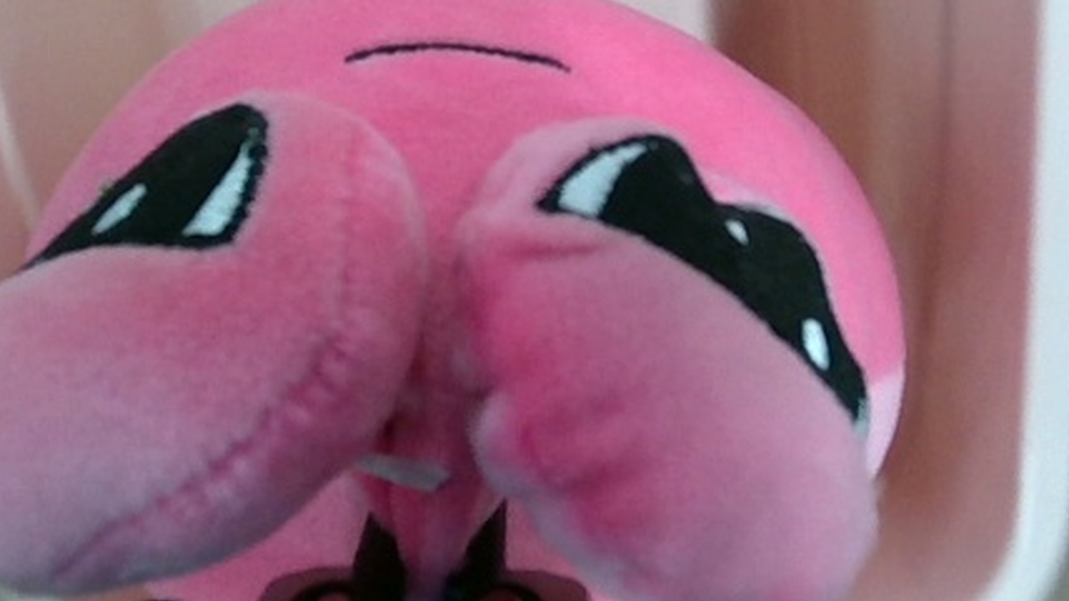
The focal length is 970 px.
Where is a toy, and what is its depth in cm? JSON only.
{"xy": [424, 254], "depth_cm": 12.2}
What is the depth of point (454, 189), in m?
0.134
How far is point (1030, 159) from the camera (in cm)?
18.7
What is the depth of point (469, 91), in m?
0.148
